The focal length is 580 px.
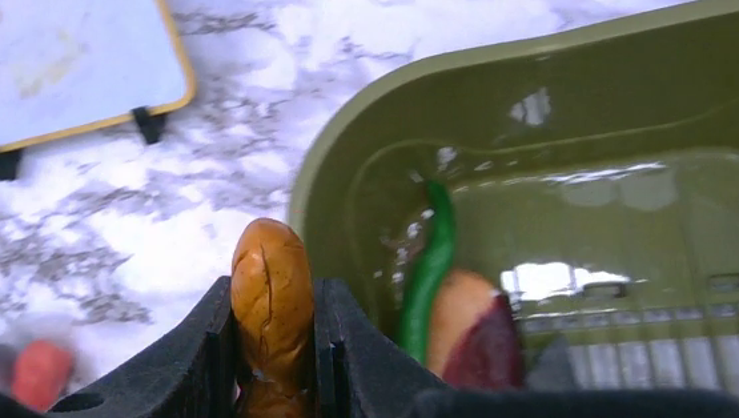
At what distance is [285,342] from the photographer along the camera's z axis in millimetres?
105

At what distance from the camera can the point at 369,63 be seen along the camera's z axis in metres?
0.438

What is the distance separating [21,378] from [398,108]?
340mm

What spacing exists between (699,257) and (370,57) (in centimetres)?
25.1

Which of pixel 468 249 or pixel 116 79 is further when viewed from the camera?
pixel 116 79

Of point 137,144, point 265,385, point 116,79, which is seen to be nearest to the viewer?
point 265,385

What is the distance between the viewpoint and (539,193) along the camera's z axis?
36.7 cm

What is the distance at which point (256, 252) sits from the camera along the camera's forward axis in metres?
0.108

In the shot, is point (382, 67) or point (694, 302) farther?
point (382, 67)

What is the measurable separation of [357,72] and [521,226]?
0.556 feet

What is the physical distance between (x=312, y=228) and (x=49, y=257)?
324 millimetres

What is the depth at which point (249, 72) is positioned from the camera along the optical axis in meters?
0.458

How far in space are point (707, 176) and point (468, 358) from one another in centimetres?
17.4

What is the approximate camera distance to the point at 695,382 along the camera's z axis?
329mm

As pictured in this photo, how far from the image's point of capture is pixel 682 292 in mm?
340

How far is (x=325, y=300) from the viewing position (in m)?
0.121

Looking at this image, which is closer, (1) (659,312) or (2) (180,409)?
(2) (180,409)

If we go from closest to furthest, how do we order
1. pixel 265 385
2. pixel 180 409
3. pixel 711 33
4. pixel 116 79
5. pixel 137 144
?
pixel 180 409 < pixel 265 385 < pixel 711 33 < pixel 116 79 < pixel 137 144

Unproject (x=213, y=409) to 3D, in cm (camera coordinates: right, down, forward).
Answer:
(-1.9, 2.5, 7.0)

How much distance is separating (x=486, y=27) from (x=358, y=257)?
21.8cm

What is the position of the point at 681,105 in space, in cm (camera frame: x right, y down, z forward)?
(15.3, -5.1, 30.2)

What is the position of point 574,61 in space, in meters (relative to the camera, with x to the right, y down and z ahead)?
(0.083, -0.060, 0.245)

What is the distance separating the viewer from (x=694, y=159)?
1.156 feet
